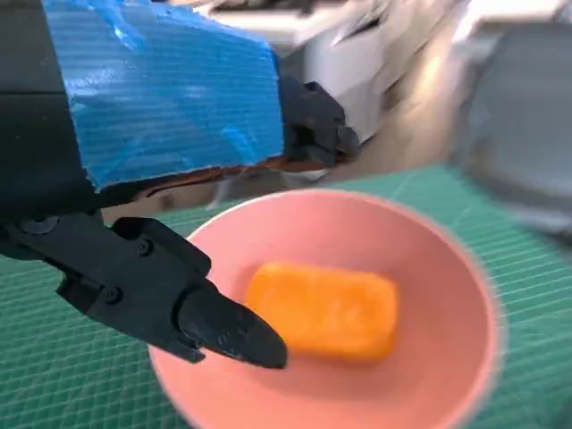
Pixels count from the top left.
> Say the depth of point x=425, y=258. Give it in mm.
245 mm.
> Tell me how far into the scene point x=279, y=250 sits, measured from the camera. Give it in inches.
11.0 in.
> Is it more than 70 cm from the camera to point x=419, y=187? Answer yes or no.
No.
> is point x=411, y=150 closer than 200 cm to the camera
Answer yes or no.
Yes.
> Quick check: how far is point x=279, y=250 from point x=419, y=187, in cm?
26.4 cm.
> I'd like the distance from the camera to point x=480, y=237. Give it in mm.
373 mm.
